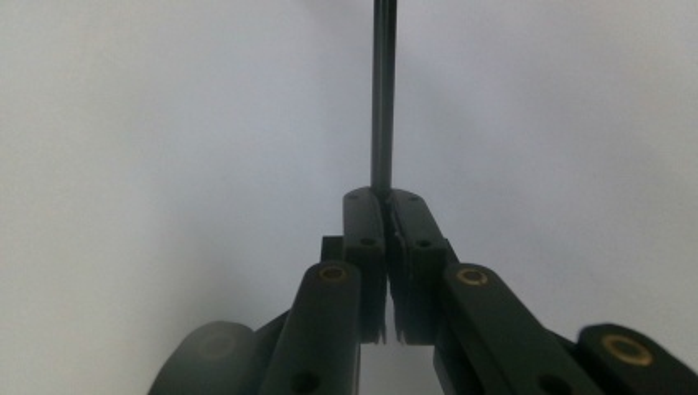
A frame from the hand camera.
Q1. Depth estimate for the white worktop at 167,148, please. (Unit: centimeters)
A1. 16.8

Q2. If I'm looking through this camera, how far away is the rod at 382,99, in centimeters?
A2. 8.0

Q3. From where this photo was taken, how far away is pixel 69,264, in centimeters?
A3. 16.2

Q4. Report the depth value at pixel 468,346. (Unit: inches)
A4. 2.2

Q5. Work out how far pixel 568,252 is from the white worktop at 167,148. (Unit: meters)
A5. 0.177

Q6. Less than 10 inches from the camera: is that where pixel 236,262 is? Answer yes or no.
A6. Yes.

